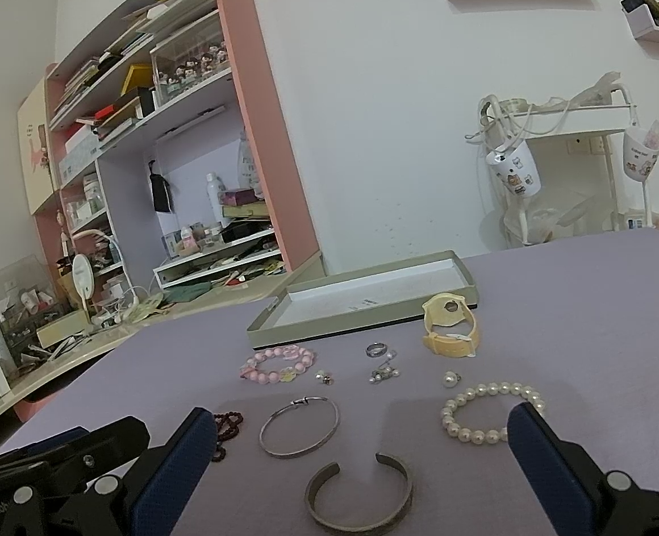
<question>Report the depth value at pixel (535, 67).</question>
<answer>About 798 millimetres</answer>
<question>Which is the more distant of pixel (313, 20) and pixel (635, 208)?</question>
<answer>Pixel (313, 20)</answer>
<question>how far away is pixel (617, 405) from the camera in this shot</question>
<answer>About 166 millimetres</answer>
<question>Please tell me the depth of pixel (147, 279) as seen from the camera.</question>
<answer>About 1138 millimetres</answer>
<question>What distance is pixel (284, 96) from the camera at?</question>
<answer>About 1029 millimetres</answer>
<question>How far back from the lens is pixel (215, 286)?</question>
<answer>About 1029 millimetres</answer>
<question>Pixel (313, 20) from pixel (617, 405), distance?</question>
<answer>About 1212 millimetres</answer>
